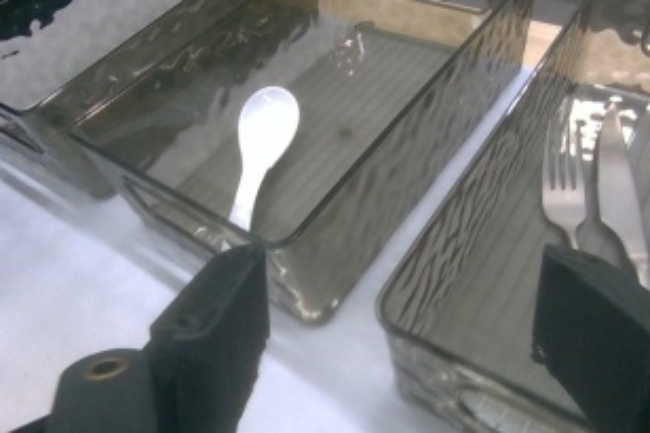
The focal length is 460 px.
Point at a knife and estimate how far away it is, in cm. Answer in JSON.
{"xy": [623, 191], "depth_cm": 26.3}
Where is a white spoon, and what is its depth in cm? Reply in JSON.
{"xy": [262, 138], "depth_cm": 30.3}
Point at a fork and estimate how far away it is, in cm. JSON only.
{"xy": [560, 191], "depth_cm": 27.0}
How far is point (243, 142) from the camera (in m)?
0.303
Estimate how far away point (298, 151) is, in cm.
31.5
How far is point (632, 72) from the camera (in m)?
0.300
